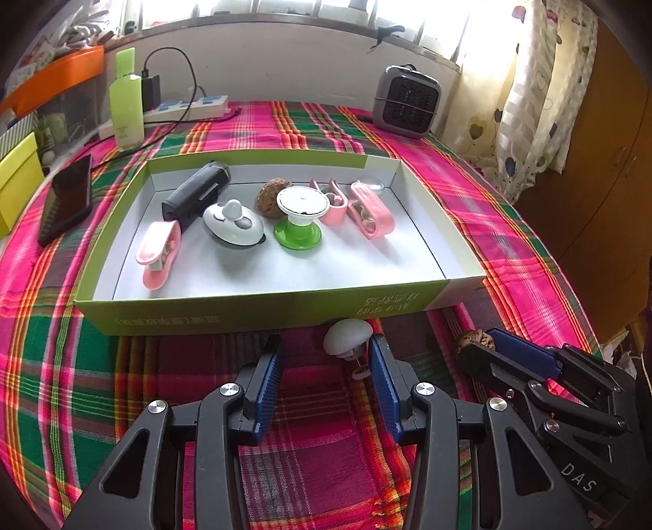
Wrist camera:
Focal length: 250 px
In the depth comparison of the surface at column 534, row 225 and the surface at column 404, row 393, the closer one is the surface at column 404, row 393.
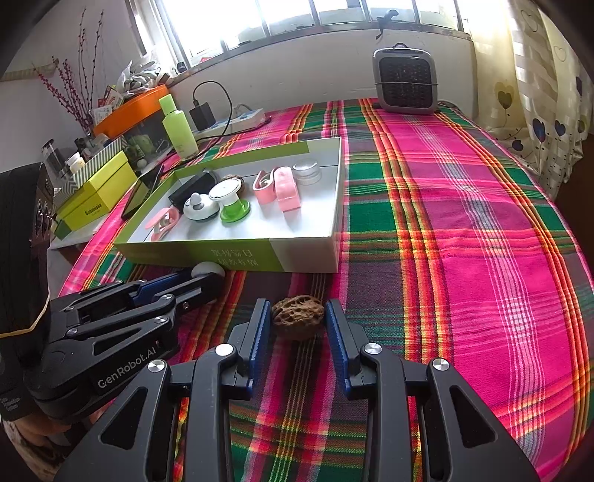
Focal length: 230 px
In the depth comparison of the surface at column 314, row 227 and the surface at column 352, row 105, the closer one is the surface at column 314, row 227.
